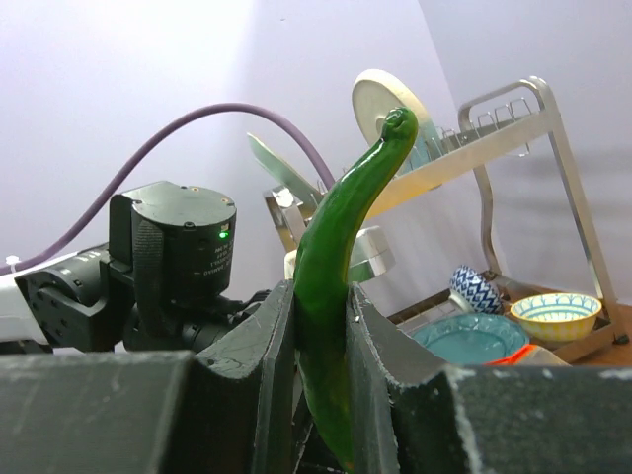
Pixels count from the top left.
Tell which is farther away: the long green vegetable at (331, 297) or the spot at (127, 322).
The spot at (127, 322).
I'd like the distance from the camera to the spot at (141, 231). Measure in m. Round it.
0.20 meters.
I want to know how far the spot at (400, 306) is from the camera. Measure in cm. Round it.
82 centimeters.
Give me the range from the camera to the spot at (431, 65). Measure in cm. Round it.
79 centimeters.
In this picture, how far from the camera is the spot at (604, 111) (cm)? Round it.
55 centimeters.
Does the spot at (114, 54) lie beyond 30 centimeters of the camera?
Yes.
